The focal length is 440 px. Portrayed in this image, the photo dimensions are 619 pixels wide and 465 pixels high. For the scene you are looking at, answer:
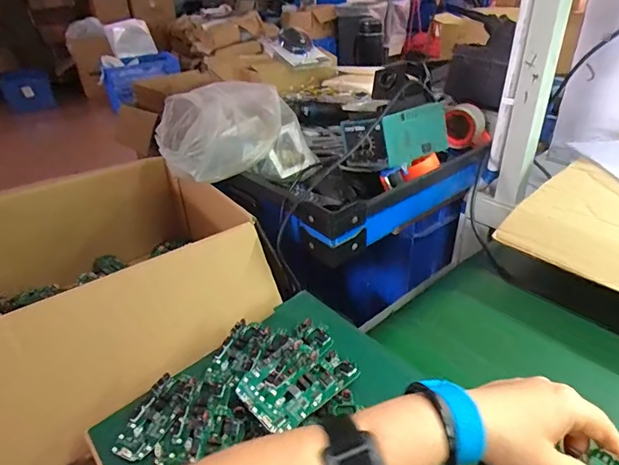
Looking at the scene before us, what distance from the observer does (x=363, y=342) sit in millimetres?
542

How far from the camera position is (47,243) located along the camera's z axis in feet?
2.325

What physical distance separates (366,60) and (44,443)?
3.632ft

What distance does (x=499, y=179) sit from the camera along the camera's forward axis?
0.784 metres

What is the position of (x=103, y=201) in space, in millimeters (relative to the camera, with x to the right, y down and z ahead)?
(-358, -54, 766)

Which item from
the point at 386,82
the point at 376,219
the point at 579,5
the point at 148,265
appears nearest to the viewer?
the point at 148,265

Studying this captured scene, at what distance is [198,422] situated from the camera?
41.8 cm

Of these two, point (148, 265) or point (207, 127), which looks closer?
point (148, 265)

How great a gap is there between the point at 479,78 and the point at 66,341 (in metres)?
0.823

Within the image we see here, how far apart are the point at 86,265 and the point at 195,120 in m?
0.331

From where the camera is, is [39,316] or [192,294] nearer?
[39,316]

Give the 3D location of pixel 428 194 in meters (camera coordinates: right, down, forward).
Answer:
(0.197, -0.063, 0.731)

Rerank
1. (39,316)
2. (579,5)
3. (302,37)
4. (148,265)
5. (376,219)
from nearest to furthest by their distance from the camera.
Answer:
(39,316) < (148,265) < (376,219) < (579,5) < (302,37)

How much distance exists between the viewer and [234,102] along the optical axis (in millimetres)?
771

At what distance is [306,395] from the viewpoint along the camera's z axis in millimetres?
428

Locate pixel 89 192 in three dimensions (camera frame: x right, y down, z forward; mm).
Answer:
(-366, -67, 735)

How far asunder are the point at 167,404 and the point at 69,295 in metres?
0.157

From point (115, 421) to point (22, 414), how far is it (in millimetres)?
100

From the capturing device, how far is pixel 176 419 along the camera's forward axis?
43.3cm

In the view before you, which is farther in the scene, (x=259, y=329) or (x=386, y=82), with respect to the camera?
(x=386, y=82)

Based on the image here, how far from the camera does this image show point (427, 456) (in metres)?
0.286

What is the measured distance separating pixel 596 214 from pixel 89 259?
0.815 m

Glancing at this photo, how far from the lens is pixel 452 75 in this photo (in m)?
0.891
